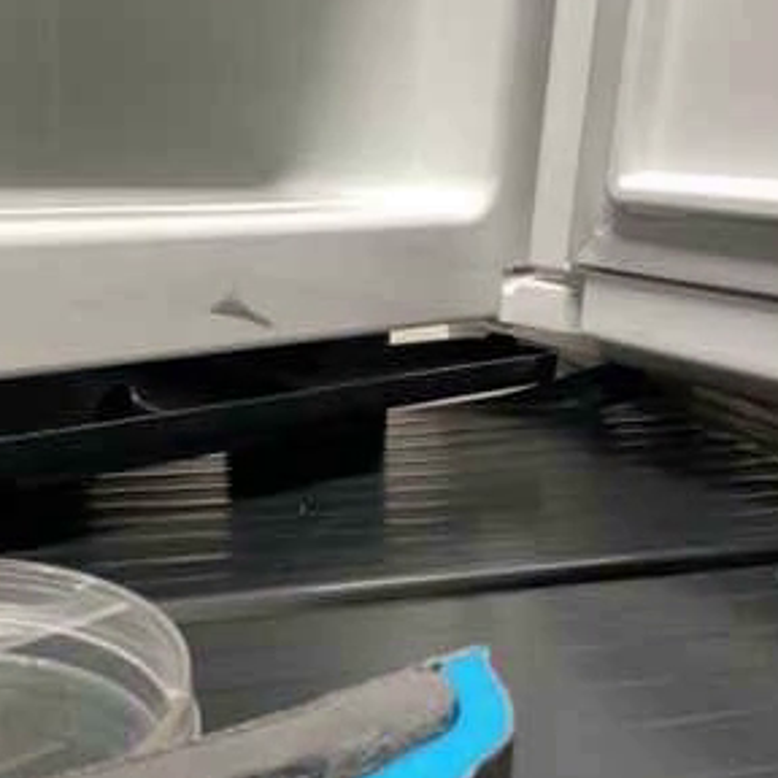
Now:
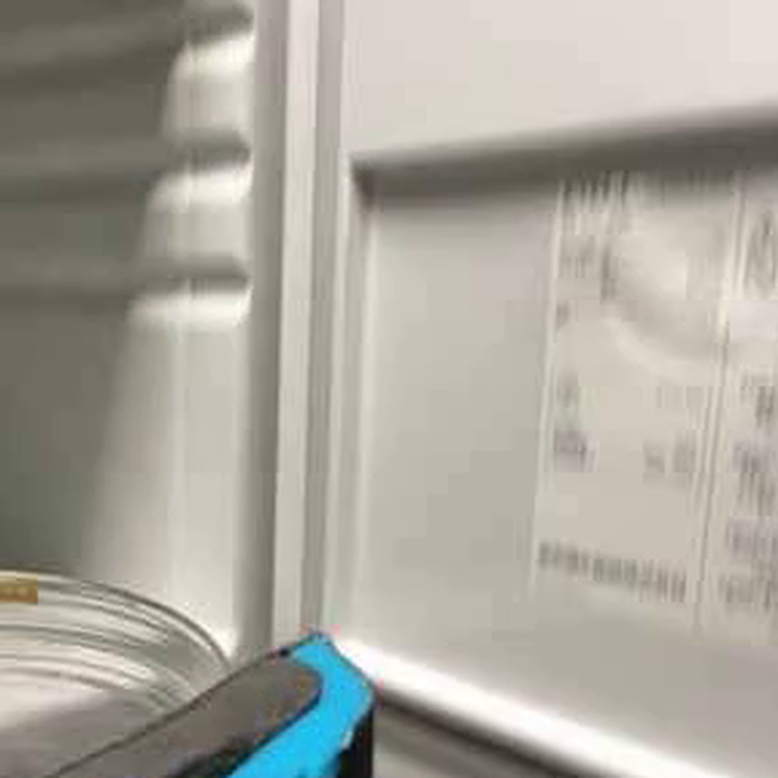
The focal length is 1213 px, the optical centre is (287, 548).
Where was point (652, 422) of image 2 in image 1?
out of view
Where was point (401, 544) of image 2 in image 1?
[729, 19]
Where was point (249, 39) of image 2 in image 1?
out of view
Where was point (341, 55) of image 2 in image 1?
out of view
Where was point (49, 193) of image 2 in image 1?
out of view
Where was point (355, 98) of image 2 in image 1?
out of view
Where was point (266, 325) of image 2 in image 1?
out of view
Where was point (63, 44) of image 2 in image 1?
out of view
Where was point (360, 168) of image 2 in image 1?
out of view
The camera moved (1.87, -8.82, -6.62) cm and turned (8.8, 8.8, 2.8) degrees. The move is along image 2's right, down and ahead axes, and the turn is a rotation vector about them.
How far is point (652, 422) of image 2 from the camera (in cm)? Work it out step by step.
Same point in image 1: out of view, so can't triangulate
Estimated depth ≈ 32.4 cm
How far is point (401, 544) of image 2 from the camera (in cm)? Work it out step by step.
Same point in image 1: (729, 19)
Lens distortion: small
Without the rotation = (729, 19) rotated by (-8.8, -8.8, -2.8) degrees = (491, 230)
Parallax in y = 230 - 544 = -314 px
Pixels from centre = 230 - 548 = -318 px
Depth = (focal length · move down - pixels from centre · move ahead) / parallax = (1213 · (-8.82) - (-318) · (-6.62)) / (-314) = (-10698.66 - 2105.16) / (-314) = -12803.82 / (-314) = 40.8 cm
